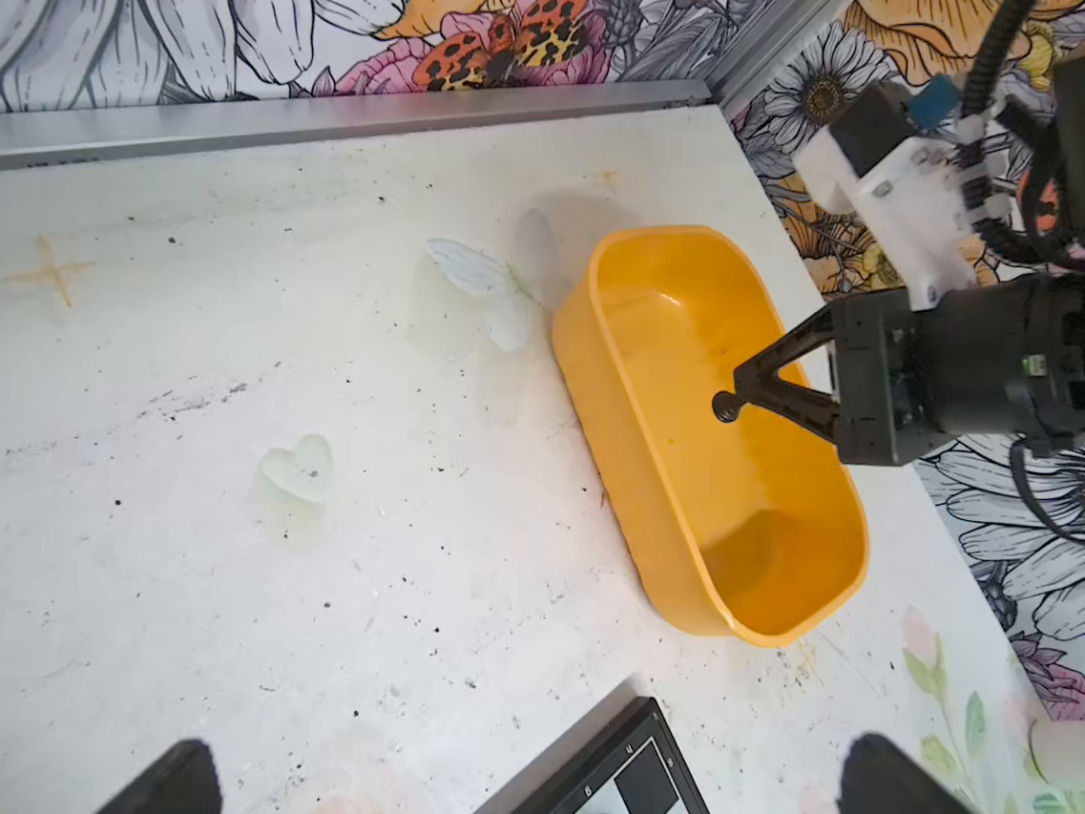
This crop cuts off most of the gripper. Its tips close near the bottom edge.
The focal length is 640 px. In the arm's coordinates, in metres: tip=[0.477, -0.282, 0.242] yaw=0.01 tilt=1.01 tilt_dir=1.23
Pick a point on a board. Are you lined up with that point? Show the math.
Board: pixel (624, 781)
Where the gripper would land, going straight down: (271, 763)
Gap right in the image: about 0.172 m
Gap up in the image: about -0.010 m
Image right, in the arm's axes = (cos(yaw), sin(yaw)) = (cos(0.01), sin(0.01)) = (1.000, 0.010)
Image up, in the arm's axes = (-sin(yaw), cos(yaw)) = (-0.010, 1.000)
Move = gap right * image right + gap up * image up = 0.172 * (1.000, 0.010) + (-0.010) * (-0.010, 1.000) = (0.172, -0.008) m
New position = tip + move = (0.477, -0.282) + (0.172, -0.008) = (0.649, -0.290) m
Length of the move = sqrt(0.172^2 + (-0.008)^2) = 0.172 m
Lined up (within 0.02 m)? 0.172 >= 0.02, so no
